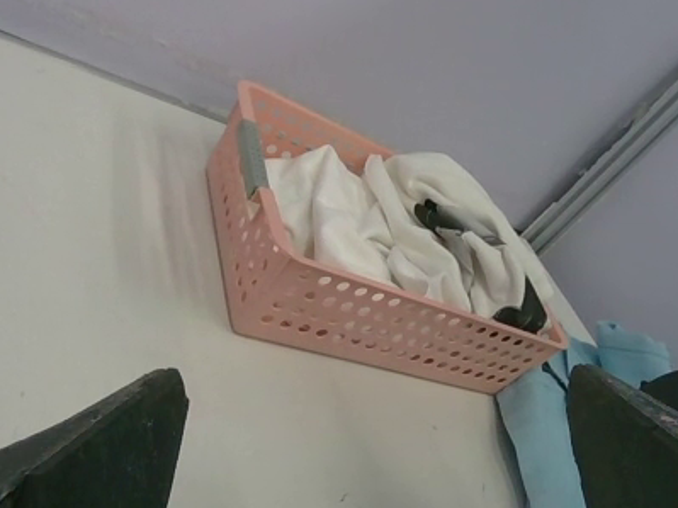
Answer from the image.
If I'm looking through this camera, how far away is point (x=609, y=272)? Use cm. 89.1 centimetres
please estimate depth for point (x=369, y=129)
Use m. 0.771 metres
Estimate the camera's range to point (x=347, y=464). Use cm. 41.9 centimetres
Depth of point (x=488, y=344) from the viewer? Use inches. 20.4 inches
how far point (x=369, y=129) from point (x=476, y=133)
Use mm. 148 millimetres
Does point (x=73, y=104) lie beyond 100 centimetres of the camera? no
